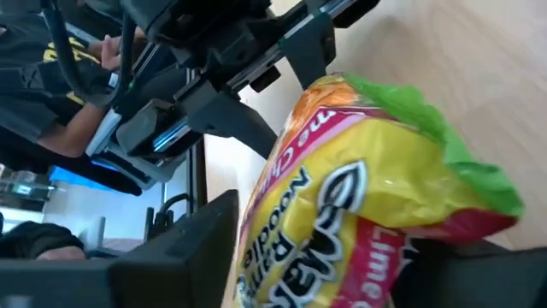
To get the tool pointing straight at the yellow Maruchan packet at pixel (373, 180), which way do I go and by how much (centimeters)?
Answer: Right 1.3 centimetres, up 2.7 centimetres
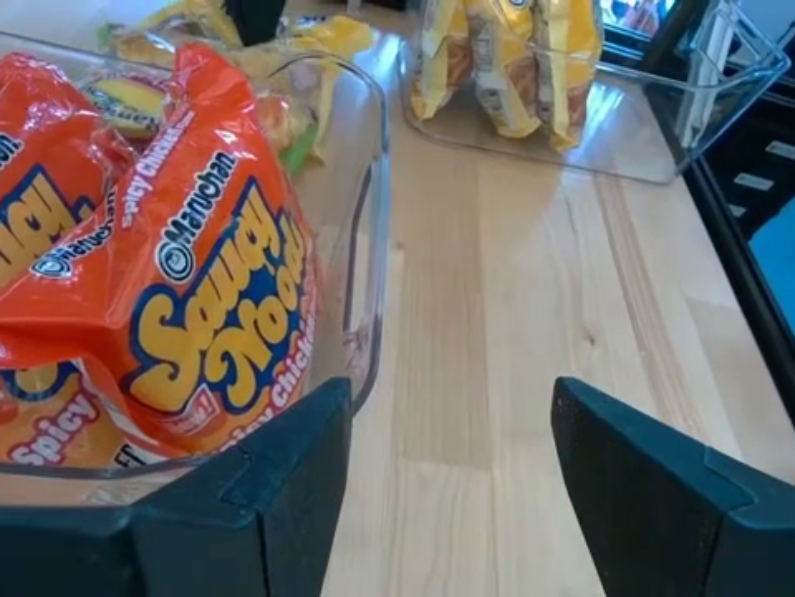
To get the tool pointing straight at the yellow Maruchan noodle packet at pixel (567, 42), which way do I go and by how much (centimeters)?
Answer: Right 10.0 centimetres, up 9.8 centimetres
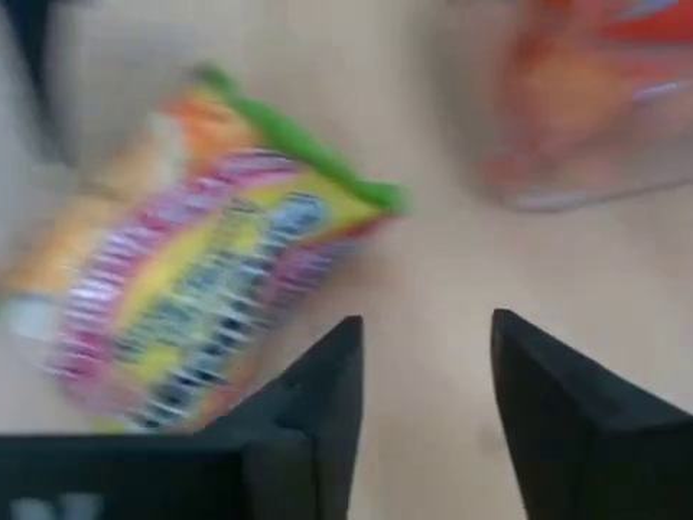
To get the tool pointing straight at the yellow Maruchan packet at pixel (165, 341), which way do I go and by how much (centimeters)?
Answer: Left 8.1 centimetres, down 2.5 centimetres
